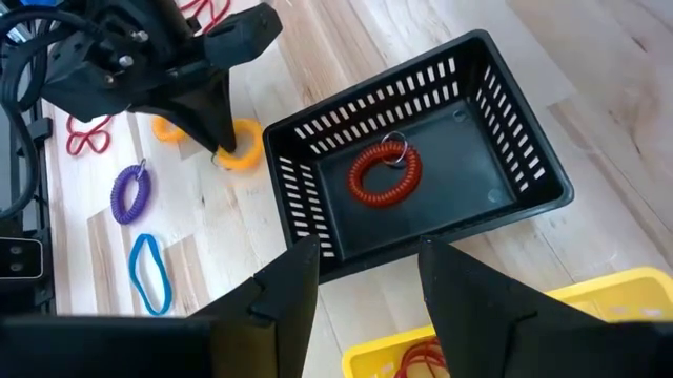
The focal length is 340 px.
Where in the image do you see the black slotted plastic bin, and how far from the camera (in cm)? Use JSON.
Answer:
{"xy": [421, 189], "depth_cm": 24.3}

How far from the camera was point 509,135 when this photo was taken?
0.206 metres

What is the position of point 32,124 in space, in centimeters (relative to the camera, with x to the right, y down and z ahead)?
(-38.1, -8.4, 42.1)

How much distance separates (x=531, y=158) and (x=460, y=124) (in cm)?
6.6

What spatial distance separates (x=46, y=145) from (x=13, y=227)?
0.372 feet

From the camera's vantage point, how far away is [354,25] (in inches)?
11.74

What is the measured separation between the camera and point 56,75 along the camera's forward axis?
0.186m

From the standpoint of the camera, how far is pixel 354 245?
0.249 metres

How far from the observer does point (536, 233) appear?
0.213m

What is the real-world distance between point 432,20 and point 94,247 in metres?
0.386

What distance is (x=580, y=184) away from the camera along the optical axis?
0.211 metres

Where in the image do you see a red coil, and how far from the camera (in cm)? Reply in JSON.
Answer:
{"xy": [384, 174], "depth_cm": 25.4}

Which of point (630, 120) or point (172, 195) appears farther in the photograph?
point (172, 195)

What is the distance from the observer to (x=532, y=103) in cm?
23.3

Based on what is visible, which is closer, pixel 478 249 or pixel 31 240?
pixel 478 249

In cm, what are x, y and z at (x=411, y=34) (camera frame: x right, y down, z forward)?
(6.1, -12.9, 27.7)

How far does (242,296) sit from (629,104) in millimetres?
261

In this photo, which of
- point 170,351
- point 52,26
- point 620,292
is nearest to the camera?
point 170,351

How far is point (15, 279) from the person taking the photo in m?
0.325
